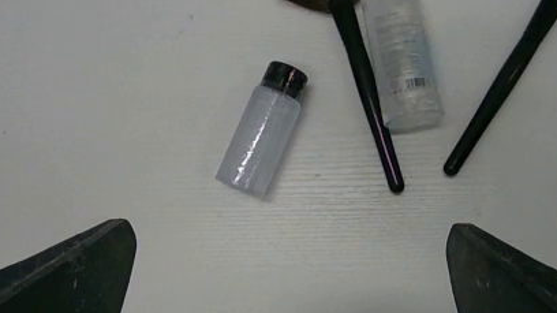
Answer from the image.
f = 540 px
Question: If I nudge the black-capped vial closer to the fan brush at (347, 37), which way does it travel in the photo, left or right?
Answer: right

Question: For a viewer looking at a mirror reflection of this photo, which item sits on the left-hand side, the black-capped vial or the fan brush at (347, 37)?
Answer: the fan brush

Question: To look directly at the long brush at (516, 64), should a person facing the camera head-on turn left or right?
Answer: left

Question: Which half of the photo would you search to find the long brush at (516, 64), left or right?
Answer: right

Question: Suppose the image is a map with north at the top. Is the black-capped vial north of the fan brush at (347, 37)?
Answer: no

